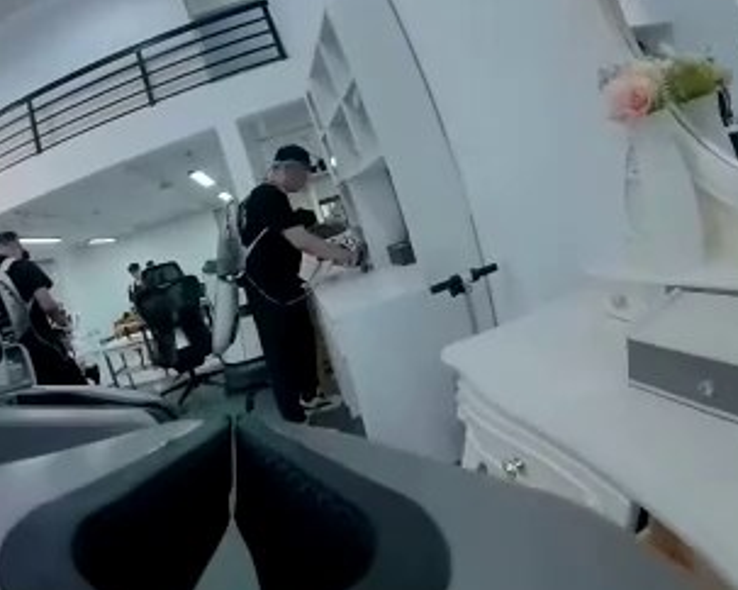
Depth estimate for the spot at x=166, y=235, please. Answer: Roughly 409 centimeters
Compare the spot at x=393, y=430 with the spot at x=247, y=357: which one is closer to the camera? Answer: The spot at x=393, y=430
Given the spot at x=281, y=57 and the spot at x=554, y=225, return the one closer to the camera. Answer: The spot at x=554, y=225
farther from camera: the spot at x=142, y=110 than the spot at x=485, y=284? Answer: Yes
